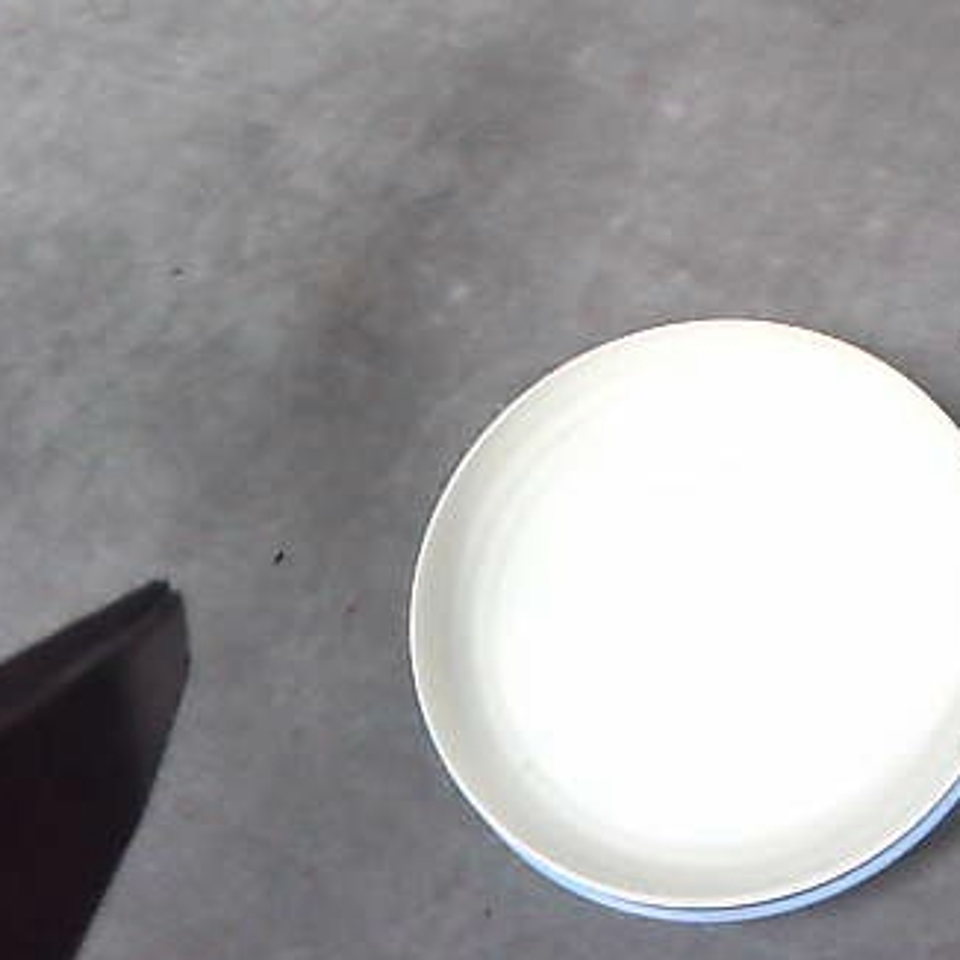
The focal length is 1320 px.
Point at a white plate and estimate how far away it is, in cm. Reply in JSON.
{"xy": [717, 587], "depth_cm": 46.3}
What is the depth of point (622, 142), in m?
0.61
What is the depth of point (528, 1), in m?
0.69
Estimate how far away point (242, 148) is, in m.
0.67
